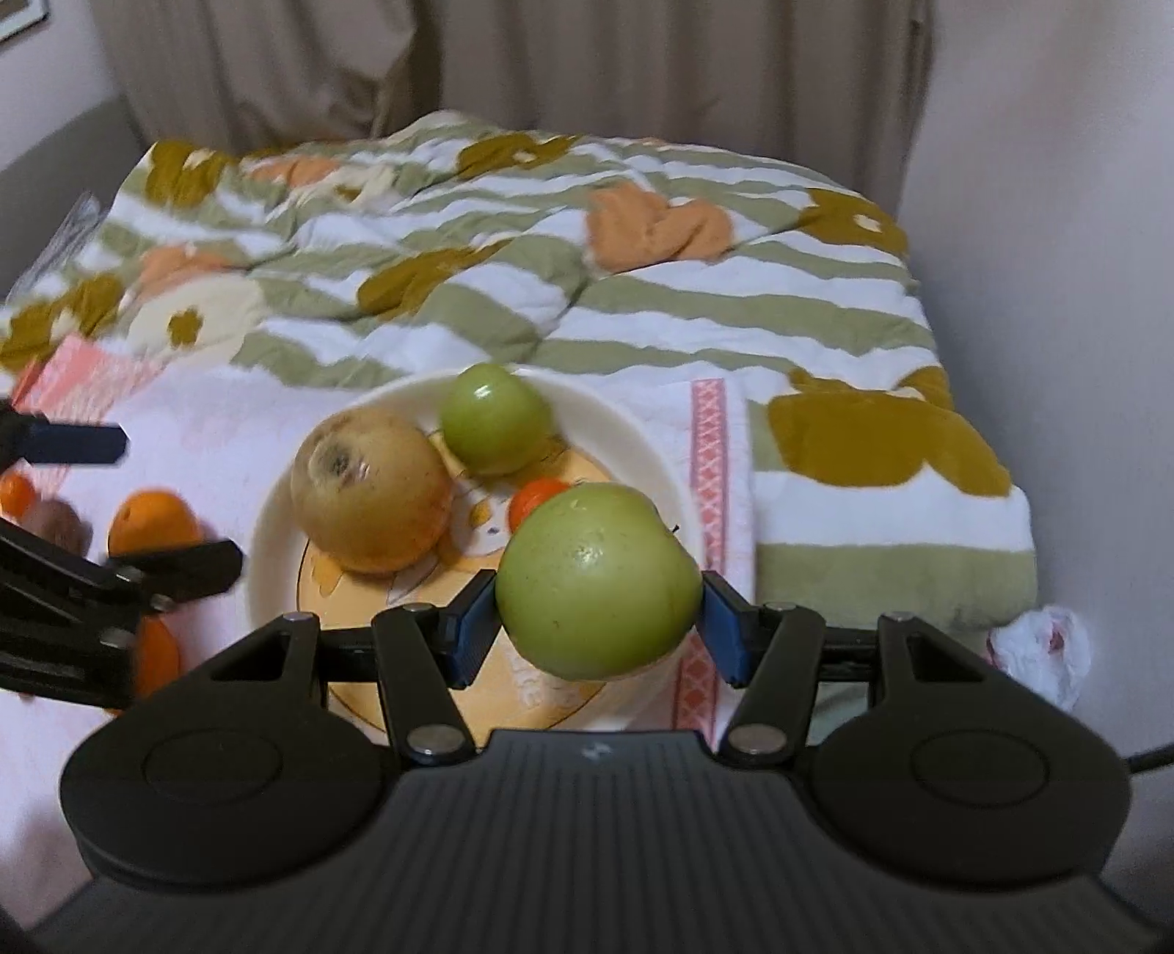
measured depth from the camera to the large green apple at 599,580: 12 cm
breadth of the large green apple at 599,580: 5 cm
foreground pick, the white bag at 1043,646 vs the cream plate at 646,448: The cream plate
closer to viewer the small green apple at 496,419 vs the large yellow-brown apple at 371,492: The large yellow-brown apple
